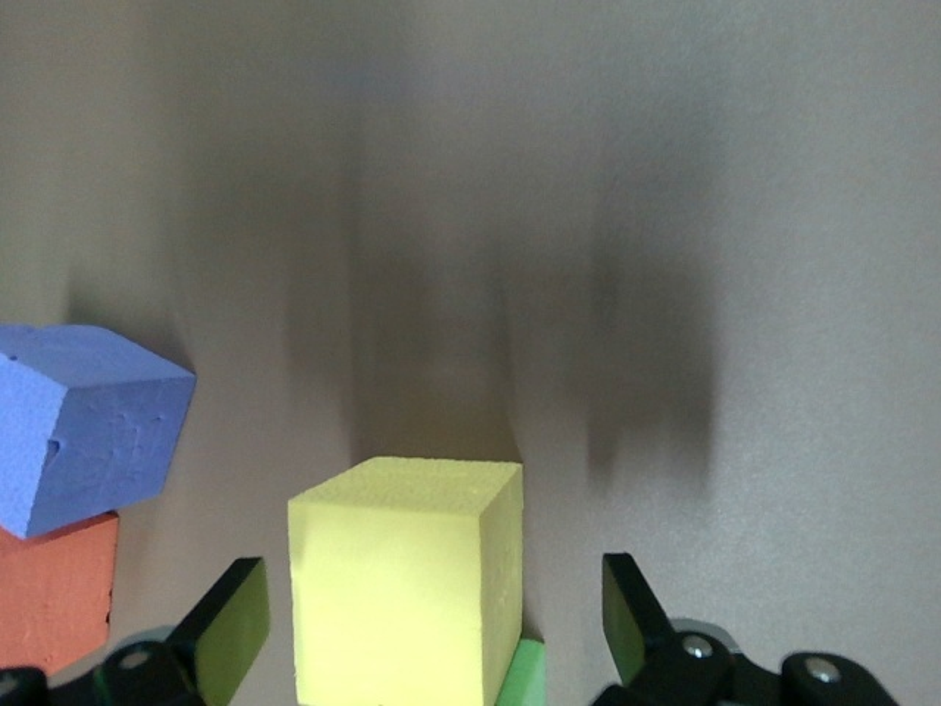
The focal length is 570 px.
Q1. To crop away whatever lies beyond the orange block at pixel (56,574), on the side opposite the yellow block at pixel (406,544), which edge of the image would you trim, left or right?
A1. Left.

Q2. To correct an aim that landed on the purple block at pixel (93,405) when the yellow block at pixel (406,544) was the target, which way in the image should it move, left or right?
A2. Right.

Q3. In a horizontally flipped, selfie-style version of this photo, is the purple block at pixel (93,405) on the left or right?
A3. Right.

Q4. Suppose a depth sensor's output is colored so far things are bright and near things are dark. Which of the yellow block at pixel (406,544) or the orange block at pixel (56,574) shows up brighter?
A4. The orange block.

